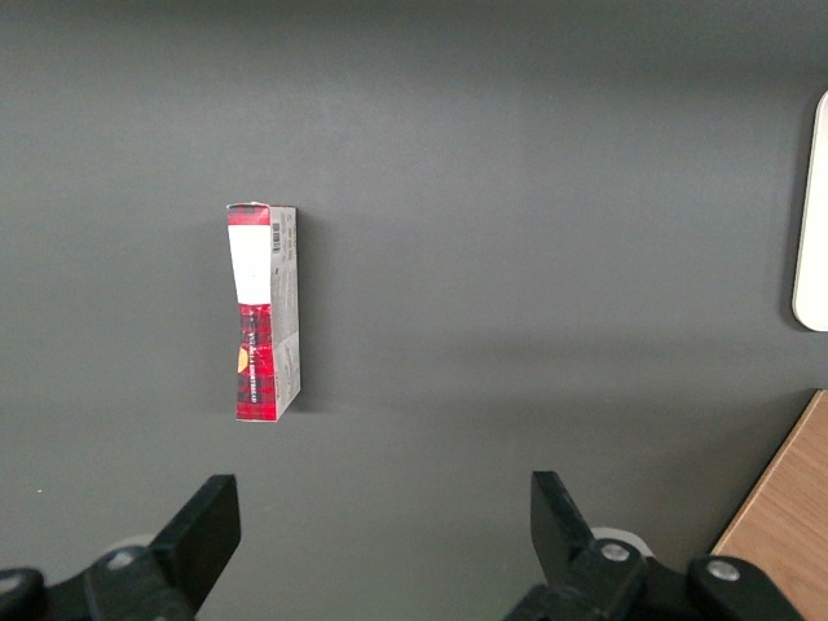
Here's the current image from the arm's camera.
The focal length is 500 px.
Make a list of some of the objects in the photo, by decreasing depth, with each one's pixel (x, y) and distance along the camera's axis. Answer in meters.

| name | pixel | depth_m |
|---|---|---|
| wooden board | [782, 528] | 0.526 |
| red and white box | [261, 236] | 0.436 |

